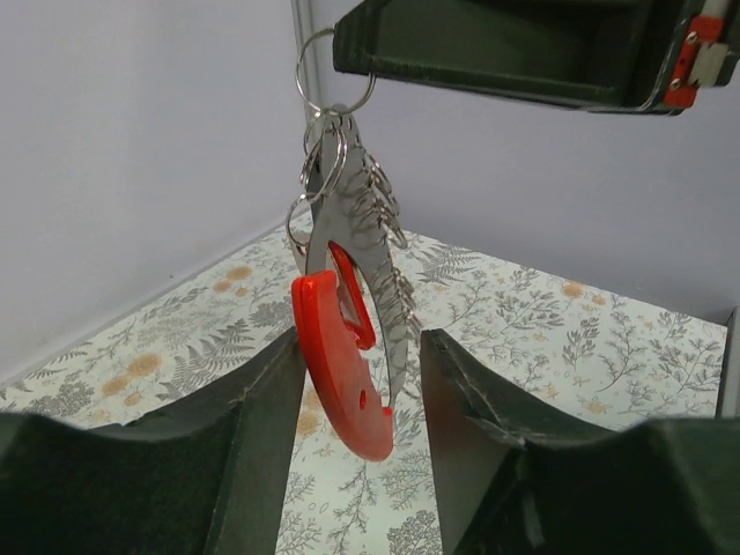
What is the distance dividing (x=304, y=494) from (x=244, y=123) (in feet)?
1.945

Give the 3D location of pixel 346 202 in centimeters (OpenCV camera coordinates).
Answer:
(-0.8, -2.4, 13.6)

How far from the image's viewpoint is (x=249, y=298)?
2.208 ft

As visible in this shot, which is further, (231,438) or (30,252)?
(30,252)

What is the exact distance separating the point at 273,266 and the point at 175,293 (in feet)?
0.514

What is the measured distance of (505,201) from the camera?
732 millimetres

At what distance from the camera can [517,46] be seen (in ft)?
0.405

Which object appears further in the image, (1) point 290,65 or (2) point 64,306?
(1) point 290,65

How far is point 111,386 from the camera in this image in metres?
0.540

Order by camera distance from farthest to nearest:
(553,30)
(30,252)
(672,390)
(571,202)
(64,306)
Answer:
1. (571,202)
2. (64,306)
3. (30,252)
4. (672,390)
5. (553,30)

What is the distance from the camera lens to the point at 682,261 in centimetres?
62.0

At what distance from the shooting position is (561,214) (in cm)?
68.9

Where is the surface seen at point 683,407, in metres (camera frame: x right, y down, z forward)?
(0.334, 0.133, 0.477)

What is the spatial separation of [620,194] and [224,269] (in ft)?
2.009

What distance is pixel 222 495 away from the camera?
0.214 ft

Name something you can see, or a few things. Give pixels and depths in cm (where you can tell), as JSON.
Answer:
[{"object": "red plastic tag", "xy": [338, 370], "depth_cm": 13.3}, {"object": "keyring", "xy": [384, 216]}]

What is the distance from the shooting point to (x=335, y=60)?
0.129m

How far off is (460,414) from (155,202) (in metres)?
0.693
